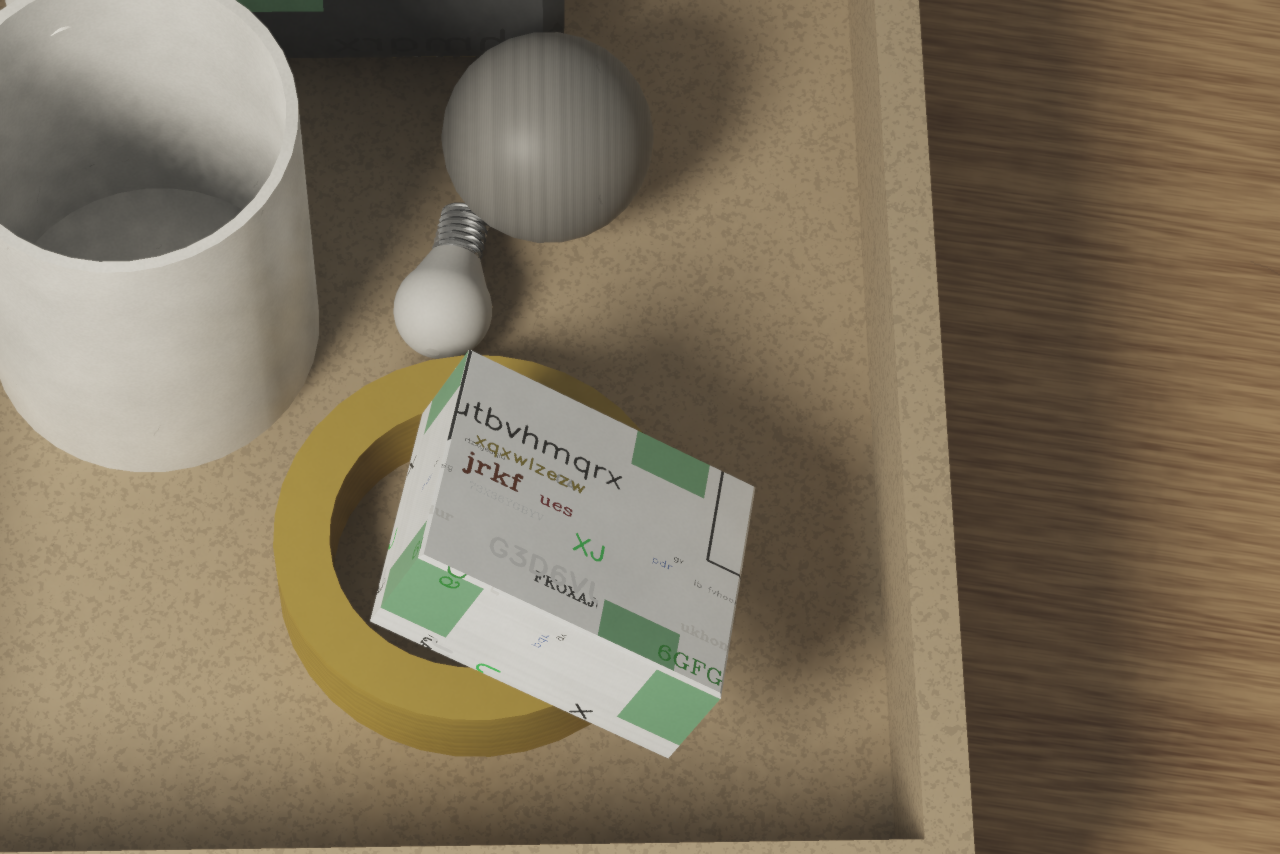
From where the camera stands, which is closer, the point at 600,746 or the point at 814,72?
the point at 600,746

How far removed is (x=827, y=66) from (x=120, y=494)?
0.235m

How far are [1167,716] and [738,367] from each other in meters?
0.150

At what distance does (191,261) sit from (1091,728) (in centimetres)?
26.5

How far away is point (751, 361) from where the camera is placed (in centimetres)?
110.6

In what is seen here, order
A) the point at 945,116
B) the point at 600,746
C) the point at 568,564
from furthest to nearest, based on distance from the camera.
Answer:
the point at 945,116, the point at 600,746, the point at 568,564

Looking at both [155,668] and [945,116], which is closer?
[155,668]

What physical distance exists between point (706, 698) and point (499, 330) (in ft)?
0.530

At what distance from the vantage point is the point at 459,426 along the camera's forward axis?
0.999 meters

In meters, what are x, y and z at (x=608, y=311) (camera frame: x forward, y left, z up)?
(1.112, 0.009, 0.032)

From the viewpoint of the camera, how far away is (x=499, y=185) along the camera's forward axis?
3.520 ft

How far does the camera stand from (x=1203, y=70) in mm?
1155

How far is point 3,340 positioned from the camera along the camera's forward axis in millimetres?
1055

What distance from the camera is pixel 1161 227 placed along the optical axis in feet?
3.712

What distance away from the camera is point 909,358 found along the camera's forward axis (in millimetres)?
1025

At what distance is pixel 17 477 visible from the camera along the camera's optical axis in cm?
108.5

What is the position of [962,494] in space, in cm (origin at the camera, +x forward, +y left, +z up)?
(109.2, -8.7, -1.8)
